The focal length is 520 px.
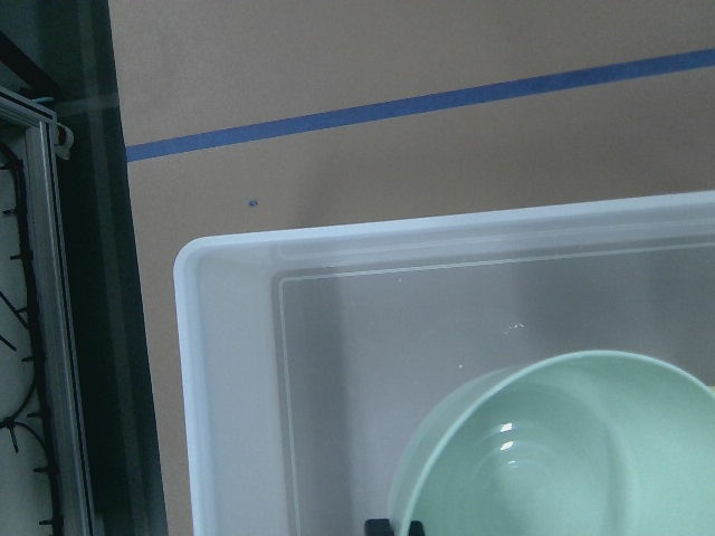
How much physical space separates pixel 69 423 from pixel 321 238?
1141 mm

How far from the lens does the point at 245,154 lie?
0.323 meters

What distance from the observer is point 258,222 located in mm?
321

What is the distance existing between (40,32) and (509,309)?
1440 mm

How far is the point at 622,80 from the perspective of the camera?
296mm

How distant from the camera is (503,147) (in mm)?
304

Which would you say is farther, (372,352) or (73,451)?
(73,451)

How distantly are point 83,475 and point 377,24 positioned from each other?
3.866 ft

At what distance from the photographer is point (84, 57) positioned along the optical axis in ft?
4.115

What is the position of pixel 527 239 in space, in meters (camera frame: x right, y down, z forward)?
(0.097, -0.018, 0.297)

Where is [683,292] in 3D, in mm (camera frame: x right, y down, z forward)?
(179, 12, 286)

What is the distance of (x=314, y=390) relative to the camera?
310 millimetres

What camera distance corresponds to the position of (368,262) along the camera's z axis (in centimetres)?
30.8

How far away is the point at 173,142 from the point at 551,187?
232mm

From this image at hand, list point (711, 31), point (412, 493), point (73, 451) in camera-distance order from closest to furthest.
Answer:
1. point (412, 493)
2. point (711, 31)
3. point (73, 451)

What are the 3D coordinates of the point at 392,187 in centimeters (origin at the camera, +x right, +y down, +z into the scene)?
(2.1, -5.0, 31.1)

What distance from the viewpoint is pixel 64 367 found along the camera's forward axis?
112.1cm

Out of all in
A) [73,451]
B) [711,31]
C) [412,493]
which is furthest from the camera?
[73,451]

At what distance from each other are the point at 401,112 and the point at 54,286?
107.0 centimetres

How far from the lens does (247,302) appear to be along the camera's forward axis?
0.296m

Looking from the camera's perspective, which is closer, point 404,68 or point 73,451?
point 404,68

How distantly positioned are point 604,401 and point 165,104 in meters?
0.299
